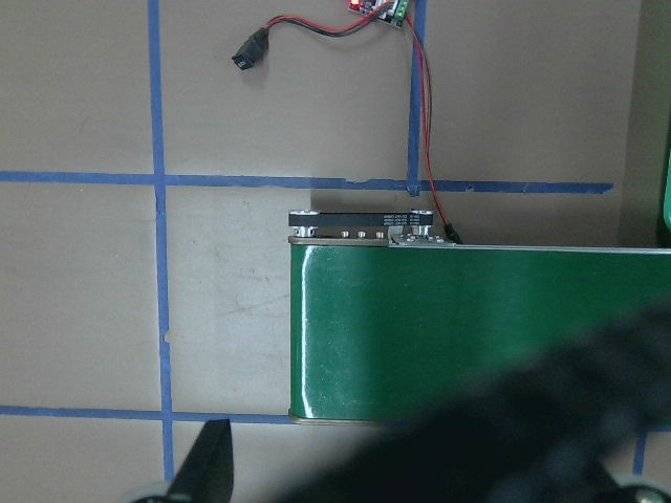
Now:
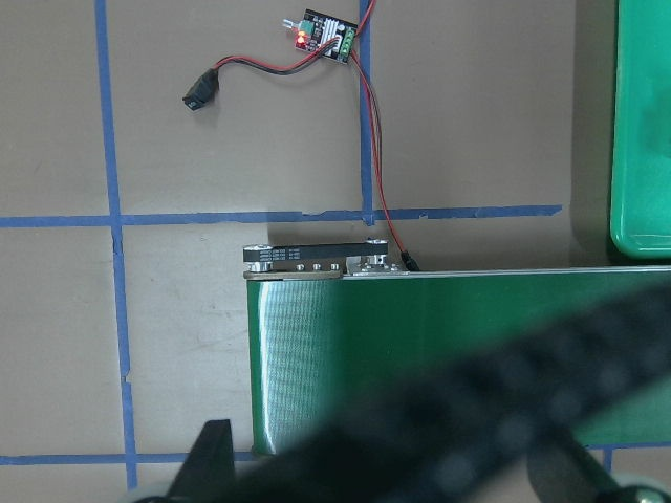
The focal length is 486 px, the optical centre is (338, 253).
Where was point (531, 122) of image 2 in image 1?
[587, 95]
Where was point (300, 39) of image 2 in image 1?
[354, 0]
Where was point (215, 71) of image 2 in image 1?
[266, 31]
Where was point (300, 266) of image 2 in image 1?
[345, 233]
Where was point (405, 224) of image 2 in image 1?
[450, 196]
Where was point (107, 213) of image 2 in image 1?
[151, 172]
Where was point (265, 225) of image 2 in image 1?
[309, 191]
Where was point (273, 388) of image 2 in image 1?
[311, 352]
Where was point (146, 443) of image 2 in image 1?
[182, 402]
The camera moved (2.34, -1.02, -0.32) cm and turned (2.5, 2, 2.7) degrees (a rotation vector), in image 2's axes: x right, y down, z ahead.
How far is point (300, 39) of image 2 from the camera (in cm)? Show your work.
In image 1: (354, 0)
Lens distortion: small
With the camera's turn undone = (354, 0) rotated by (-2.5, -2, -2.7) degrees = (326, 26)
Parallax in x = 326 − 300 = 26 px
Pixels from centre = 326 − 338 = -12 px
Depth = (focal length × move right − pixels from centre × move ahead) ÷ parallax = (486 × 2.34 − (-12) × (-0.32)) ÷ 26 = (1137.24 − 3.84) ÷ 26 = 1133.4 ÷ 26 = 43.6 cm
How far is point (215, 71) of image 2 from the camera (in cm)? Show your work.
In image 1: (266, 31)
Lens distortion: small
With the camera's turn undone = (266, 31) rotated by (-2.5, -2, -2.7) degrees = (240, 59)
Parallax in x = 240 − 215 = 25 px
Pixels from centre = 240 − 338 = -98 px
Depth = (focal length × move right − pixels from centre × move ahead) ÷ parallax = (486 × 2.34 − (-98) × (-0.32)) ÷ 25 = (1137.24 − 31.36) ÷ 25 = 1105.88 ÷ 25 = 44.2 cm
